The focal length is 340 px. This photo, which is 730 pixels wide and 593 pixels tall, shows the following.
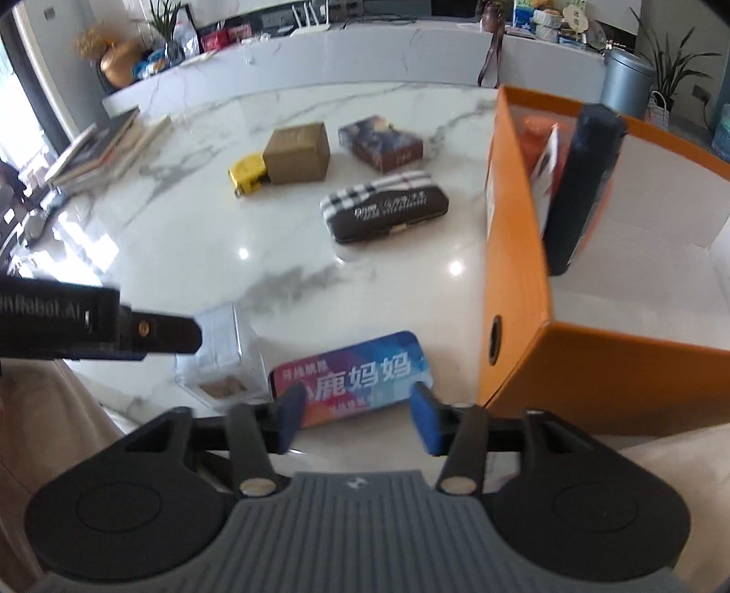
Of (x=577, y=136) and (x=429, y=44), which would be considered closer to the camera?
(x=577, y=136)

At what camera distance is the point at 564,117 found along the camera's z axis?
0.668ft

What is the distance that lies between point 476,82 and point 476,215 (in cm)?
154.5

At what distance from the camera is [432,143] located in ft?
1.190

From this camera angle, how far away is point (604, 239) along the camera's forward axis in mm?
255

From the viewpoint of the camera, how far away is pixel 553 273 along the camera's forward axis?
9.41 inches

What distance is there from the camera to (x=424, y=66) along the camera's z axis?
4.407 ft

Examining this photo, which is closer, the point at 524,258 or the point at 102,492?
the point at 102,492

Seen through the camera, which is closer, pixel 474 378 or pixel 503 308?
pixel 503 308

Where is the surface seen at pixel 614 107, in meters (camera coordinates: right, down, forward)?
(1.183, -0.925, 1.040)

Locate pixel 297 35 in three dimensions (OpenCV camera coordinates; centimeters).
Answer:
(-30.8, -135.4, 128.9)

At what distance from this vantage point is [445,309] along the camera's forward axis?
0.240 metres

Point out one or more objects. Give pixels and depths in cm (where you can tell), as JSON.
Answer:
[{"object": "flat colourful tin", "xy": [351, 376], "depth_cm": 19.7}, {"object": "dark blue cylinder", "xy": [580, 182], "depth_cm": 17.6}, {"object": "grey bin", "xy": [623, 79]}, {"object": "long white counter", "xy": [365, 49], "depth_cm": 132.0}, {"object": "orange box", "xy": [515, 255]}]

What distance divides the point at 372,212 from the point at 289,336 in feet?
0.391

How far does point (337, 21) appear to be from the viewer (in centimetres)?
132.5

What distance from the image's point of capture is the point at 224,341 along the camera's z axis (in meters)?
0.193

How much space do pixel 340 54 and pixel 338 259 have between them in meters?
1.627

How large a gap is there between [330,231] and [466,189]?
5.62 inches
